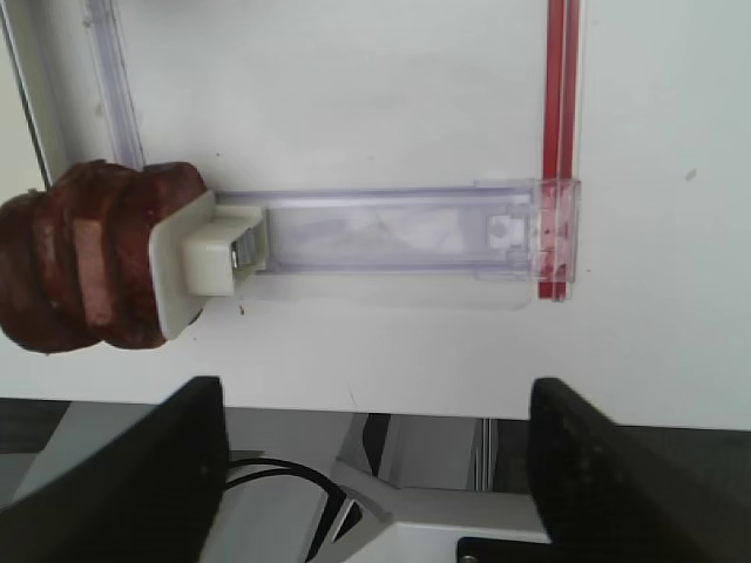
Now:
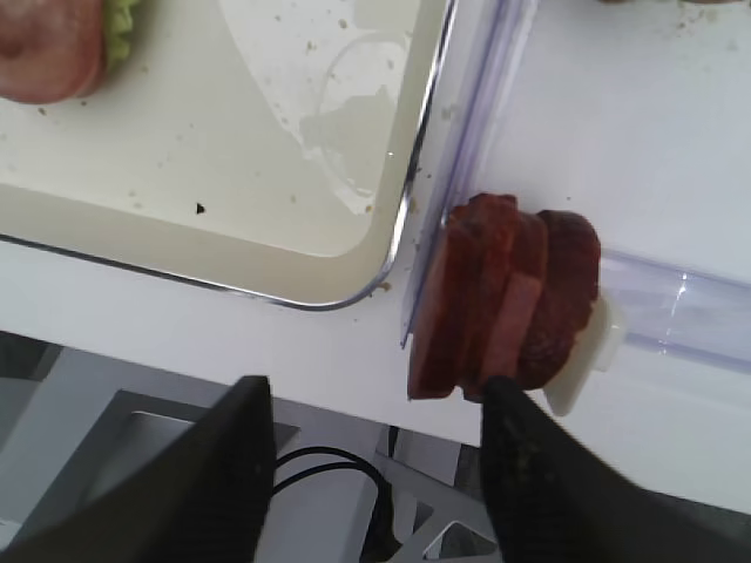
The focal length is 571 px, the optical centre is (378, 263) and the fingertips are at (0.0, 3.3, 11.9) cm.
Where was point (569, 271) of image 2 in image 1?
[138, 207]
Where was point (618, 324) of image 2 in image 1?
[223, 245]
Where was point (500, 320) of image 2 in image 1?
[80, 266]
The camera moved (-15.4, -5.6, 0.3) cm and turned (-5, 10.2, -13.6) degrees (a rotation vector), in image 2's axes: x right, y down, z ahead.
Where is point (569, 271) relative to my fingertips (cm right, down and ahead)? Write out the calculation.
In image 1: (138, 207)
Lens distortion: small
With the camera's turn undone = (138, 207) rotated by (5, -10.2, 13.6) degrees = (32, 74)
Shift in x = 32 - 569 = -537 px
Pixels from centre = 32 - 378 = -346 px
Depth = (focal length × move right - pixels from centre × move ahead) / shift = (571 × (-15.4) - (-346) × 0.3) / (-537) = (-8793.4 - (-103.8)) / (-537) = -8689.6 / (-537) = 16.2 cm
Right of the camera = (x - centre x) × depth / focal length = (569 - 378) × 16.2 / 571 = 5.4 cm
Down from the camera = (y - centre y) × depth / focal length = (271 - 263) × 16.2 / 571 = 0.2 cm
From the fingertips = (right, down, depth) - fingertips = (5.4, 0.2, 16.2) - (0.0, 3.3, 11.9) = (5.4, -3.1, 4.3) cm
Is that point where the fingertips would close? no
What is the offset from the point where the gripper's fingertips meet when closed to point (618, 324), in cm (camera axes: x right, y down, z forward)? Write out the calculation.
In image 1: (223, 245)
Lens distortion: small
With the camera's turn undone = (223, 245) rotated by (5, -10.2, 13.6) degrees = (121, 141)
Shift in x = 121 - 618 = -497 px
Pixels from centre = 121 - 378 = -257 px
Depth = (focal length × move right - pixels from centre × move ahead) / shift = (571 × (-15.4) - (-257) × 0.3) / (-497) = (-8793.4 - (-77.1)) / (-497) = -8716.3 / (-497) = 17.5 cm
Right of the camera = (x - centre x) × depth / focal length = (618 - 378) × 17.5 / 571 = 7.4 cm
Down from the camera = (y - centre y) × depth / focal length = (324 - 263) × 17.5 / 571 = 1.9 cm
From the fingertips = (right, down, depth) - fingertips = (7.4, 1.9, 17.5) - (0.0, 3.3, 11.9) = (7.4, -1.4, 5.6) cm
Is that point where the fingertips would close? no
